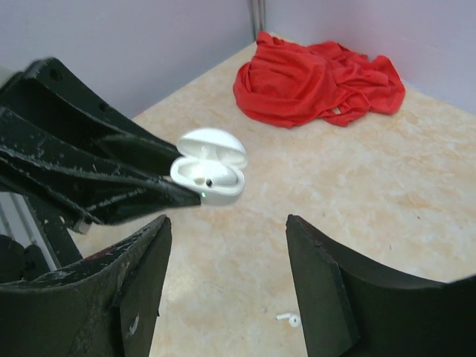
Q1. Set the gripper width for the white charging case: how wide is it?
A. 0.095 m
B. 0.065 m
C. 0.044 m
A1. C

Q2. What's the z-distance of the white charging case from the camera?
A. 0.385 m
B. 0.187 m
C. 0.268 m
D. 0.552 m
A2. B

